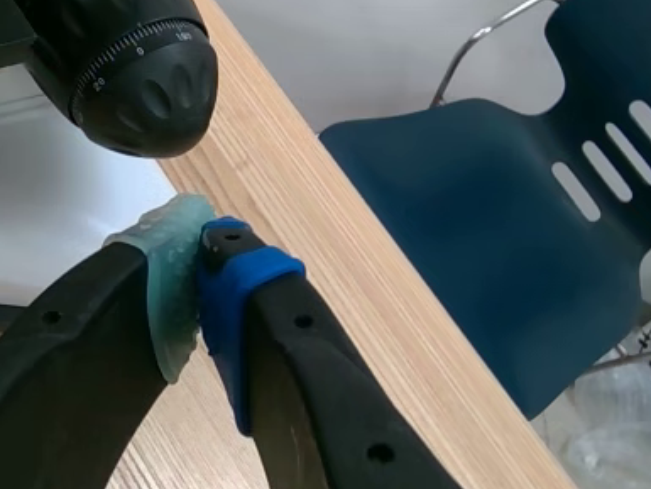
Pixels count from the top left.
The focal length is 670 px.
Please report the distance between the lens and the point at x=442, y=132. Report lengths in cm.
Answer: around 101.5 cm
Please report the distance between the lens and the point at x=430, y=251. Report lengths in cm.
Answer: around 86.9 cm
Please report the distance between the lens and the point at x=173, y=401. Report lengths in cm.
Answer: around 28.4 cm
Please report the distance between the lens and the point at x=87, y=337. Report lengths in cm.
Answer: around 8.6 cm
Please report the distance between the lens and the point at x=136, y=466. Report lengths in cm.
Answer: around 26.3 cm
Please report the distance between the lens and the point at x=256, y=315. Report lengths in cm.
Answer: around 9.7 cm
